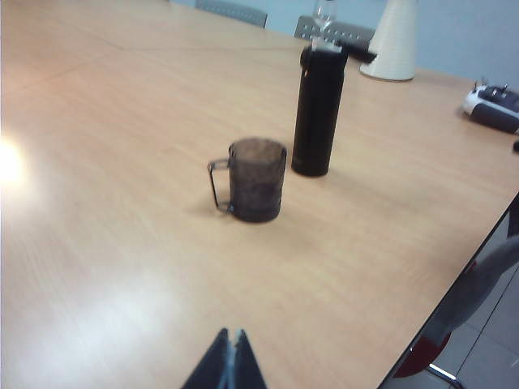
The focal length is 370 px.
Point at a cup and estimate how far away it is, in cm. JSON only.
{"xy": [255, 179], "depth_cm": 45.9}
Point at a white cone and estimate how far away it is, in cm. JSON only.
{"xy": [393, 40], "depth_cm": 106.3}
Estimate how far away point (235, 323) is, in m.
0.367
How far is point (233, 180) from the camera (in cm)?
47.7
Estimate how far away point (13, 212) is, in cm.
49.4
